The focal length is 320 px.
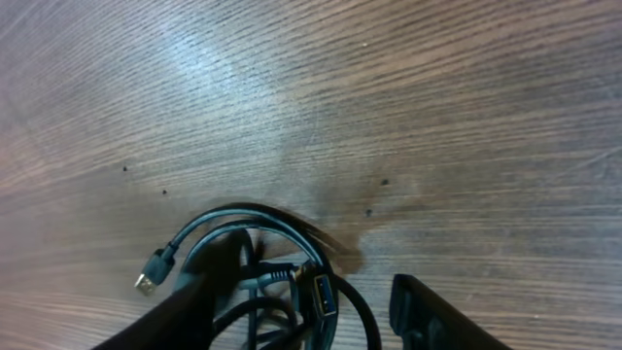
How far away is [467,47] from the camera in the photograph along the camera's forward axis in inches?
4.67

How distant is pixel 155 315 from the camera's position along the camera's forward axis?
66mm

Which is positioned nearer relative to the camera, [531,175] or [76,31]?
[531,175]

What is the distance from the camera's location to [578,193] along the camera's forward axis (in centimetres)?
12.2

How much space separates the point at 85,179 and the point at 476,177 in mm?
269

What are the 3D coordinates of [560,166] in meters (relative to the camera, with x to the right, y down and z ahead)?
(0.098, -0.003, 0.121)

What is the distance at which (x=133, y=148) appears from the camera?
210 millimetres

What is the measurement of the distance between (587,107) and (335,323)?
0.473ft

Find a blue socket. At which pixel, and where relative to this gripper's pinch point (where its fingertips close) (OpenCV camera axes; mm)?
(328, 298), offset (10, 28, 63)

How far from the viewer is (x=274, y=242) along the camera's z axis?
0.620ft

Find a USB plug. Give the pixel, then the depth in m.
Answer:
(151,278), 0.230 m

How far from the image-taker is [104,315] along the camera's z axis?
31.5cm

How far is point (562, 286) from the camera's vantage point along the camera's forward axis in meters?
0.136

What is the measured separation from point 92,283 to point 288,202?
0.247 m

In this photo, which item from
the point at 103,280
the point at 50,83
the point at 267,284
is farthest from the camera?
the point at 103,280

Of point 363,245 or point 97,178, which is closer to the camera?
point 363,245

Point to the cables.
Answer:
(246, 210)

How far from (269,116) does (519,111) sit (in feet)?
0.358

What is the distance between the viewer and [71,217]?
0.271 m

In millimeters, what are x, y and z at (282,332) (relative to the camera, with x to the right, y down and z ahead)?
(-17, 104, 206)
